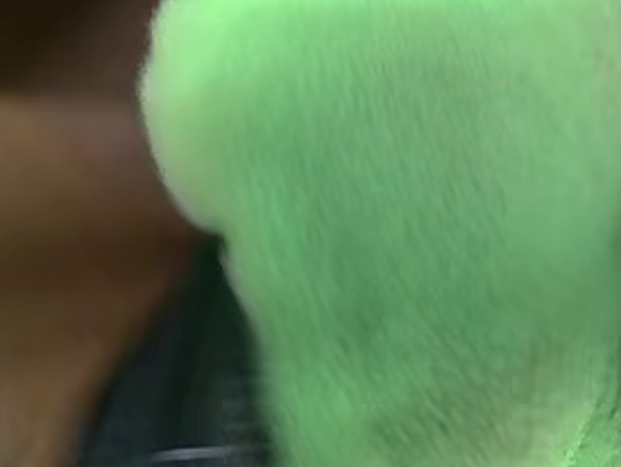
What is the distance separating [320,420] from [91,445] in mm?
21

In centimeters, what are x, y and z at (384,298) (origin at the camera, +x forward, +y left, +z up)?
(8.1, -0.7, -0.6)

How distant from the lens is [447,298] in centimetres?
8.0

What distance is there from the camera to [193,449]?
0.071 metres

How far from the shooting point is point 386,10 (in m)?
0.076

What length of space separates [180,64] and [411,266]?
27mm

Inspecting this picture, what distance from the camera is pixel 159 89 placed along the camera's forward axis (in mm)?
81

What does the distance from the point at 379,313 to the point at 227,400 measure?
0.053ft

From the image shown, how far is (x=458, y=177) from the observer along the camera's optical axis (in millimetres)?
76

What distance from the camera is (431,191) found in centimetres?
7.7

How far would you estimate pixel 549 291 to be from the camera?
0.080 m

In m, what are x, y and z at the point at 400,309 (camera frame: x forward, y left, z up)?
(0.081, -0.008, -0.007)

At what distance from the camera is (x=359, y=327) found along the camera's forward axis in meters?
0.082

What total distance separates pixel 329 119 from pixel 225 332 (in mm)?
20

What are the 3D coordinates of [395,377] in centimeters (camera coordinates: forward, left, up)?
(8.3, -0.8, -1.3)

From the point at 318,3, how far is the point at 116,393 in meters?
0.037

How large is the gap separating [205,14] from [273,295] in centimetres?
2.6

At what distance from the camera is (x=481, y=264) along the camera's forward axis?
7.9cm
